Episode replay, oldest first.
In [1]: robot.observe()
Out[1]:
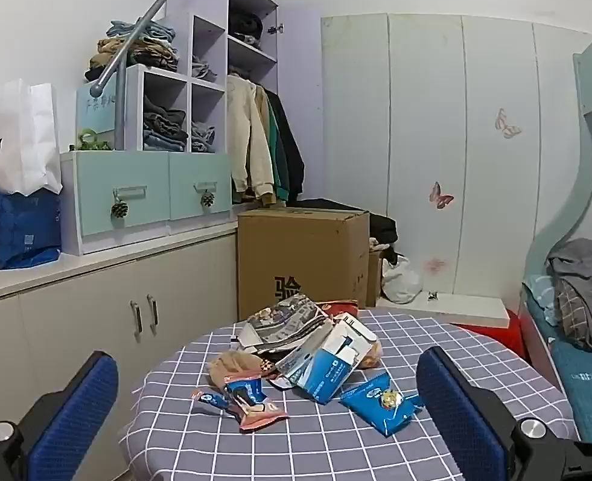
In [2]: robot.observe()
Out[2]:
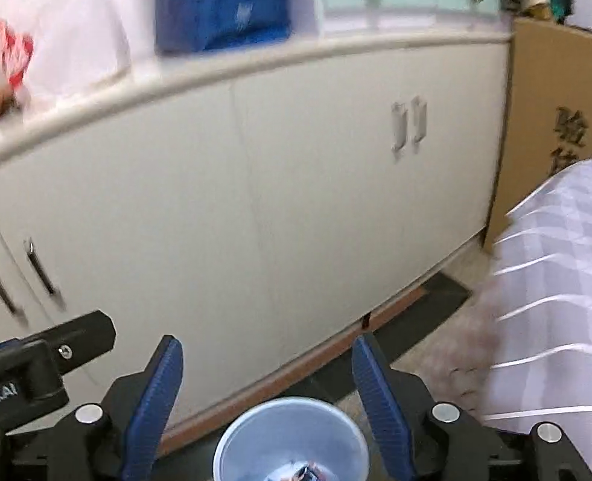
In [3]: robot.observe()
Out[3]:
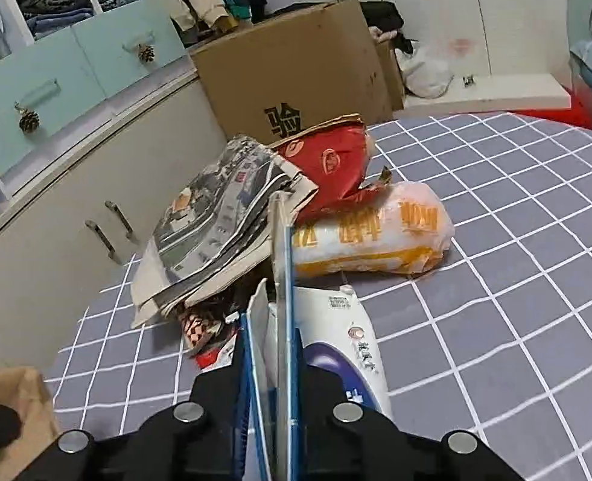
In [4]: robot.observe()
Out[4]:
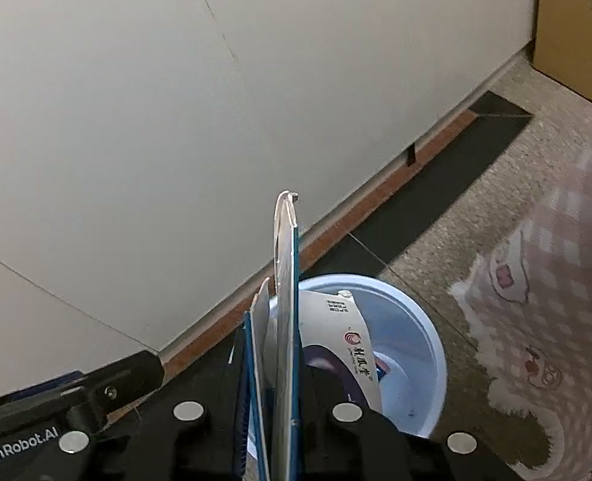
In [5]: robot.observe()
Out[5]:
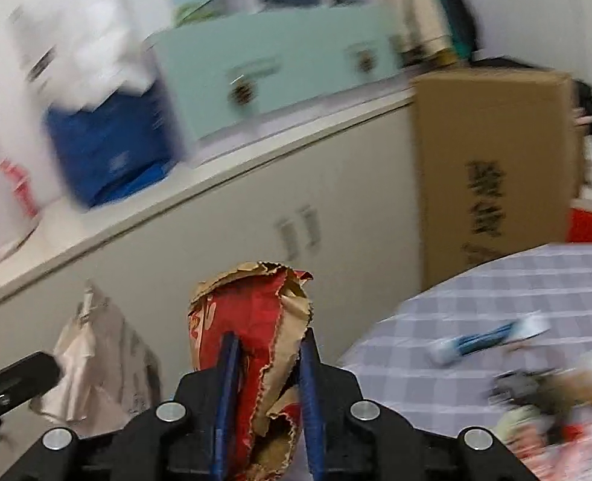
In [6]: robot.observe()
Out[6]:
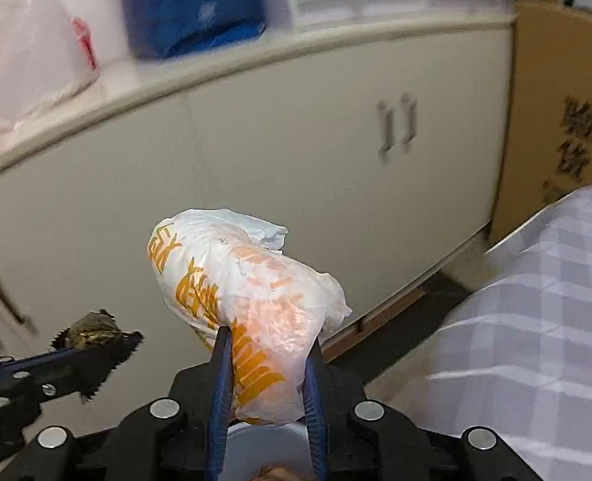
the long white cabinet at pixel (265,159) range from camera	56.4 cm.
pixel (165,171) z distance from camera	47.9 cm.
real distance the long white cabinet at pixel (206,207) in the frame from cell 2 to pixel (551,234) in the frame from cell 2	46.9 cm.
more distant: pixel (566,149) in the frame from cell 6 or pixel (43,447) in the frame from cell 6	Pixel (566,149) in the frame from cell 6.
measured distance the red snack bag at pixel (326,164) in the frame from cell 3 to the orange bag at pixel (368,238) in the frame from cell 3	5.2 cm.
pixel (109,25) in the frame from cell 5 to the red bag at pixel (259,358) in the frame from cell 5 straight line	73.2 cm.
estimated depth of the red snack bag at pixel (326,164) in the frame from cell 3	22.3 cm.
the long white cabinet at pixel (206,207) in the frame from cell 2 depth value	56.0 cm.
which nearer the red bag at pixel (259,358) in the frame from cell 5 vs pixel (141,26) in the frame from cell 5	The red bag at pixel (259,358) in the frame from cell 5.
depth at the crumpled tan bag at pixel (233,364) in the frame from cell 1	45.9 cm.
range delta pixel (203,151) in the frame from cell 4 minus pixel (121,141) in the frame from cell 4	8.3 cm.
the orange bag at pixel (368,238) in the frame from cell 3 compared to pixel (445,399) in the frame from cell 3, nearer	Pixel (445,399) in the frame from cell 3.
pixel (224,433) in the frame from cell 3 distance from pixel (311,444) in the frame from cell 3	1.9 cm.
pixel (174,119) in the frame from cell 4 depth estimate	40.2 cm.
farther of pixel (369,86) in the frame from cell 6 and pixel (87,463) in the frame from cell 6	Pixel (369,86) in the frame from cell 6.
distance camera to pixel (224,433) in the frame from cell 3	7.3 cm.
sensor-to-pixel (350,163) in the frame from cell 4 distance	66.6 cm.
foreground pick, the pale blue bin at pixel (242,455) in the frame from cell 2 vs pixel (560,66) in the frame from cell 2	The pale blue bin at pixel (242,455) in the frame from cell 2.
